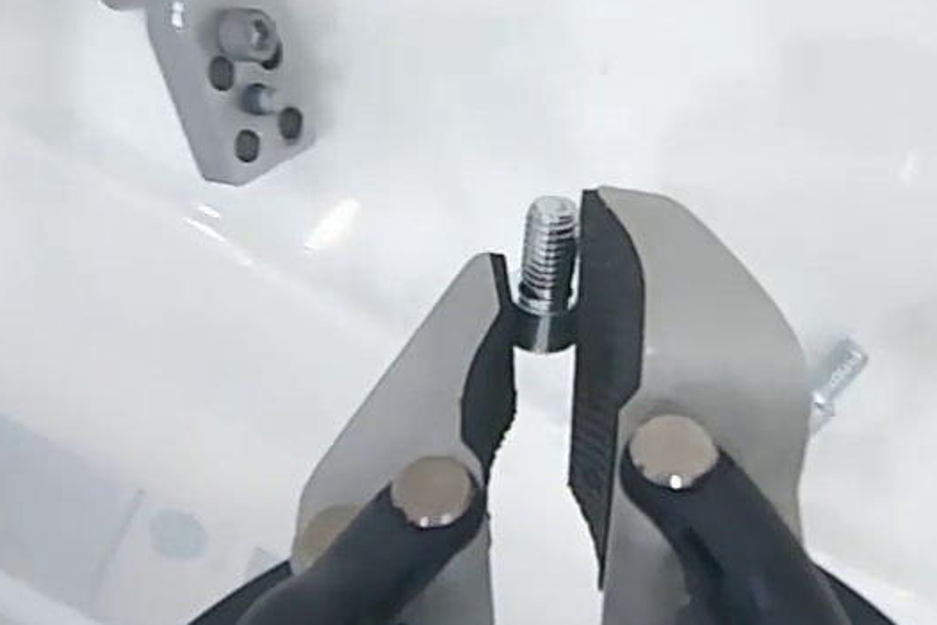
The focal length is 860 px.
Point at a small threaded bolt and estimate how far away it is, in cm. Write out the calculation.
Location: (553, 219)
Edge pixels: (541, 351), (552, 197)
Span in the image = sqrt((552 - 541)**2 + (351 - 197)**2) = 154 px
Real span ~ 2.2 cm
Distance from the camera = focal length * real span / span in the image = 860 * 2.2 / 154 = 12.3 cm
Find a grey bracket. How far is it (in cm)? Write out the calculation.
Location: (227, 50)
Edge pixels: (166, 81), (288, 11)
Span in the image = sqrt((288 - 166)**2 + (81 - 11)**2) = 141 px
Real span ~ 2.9 cm
Distance from the camera = focal length * real span / span in the image = 860 * 2.9 / 141 = 17.7 cm
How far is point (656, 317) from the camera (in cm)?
9.7
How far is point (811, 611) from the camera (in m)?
0.072
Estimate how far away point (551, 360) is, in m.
0.217
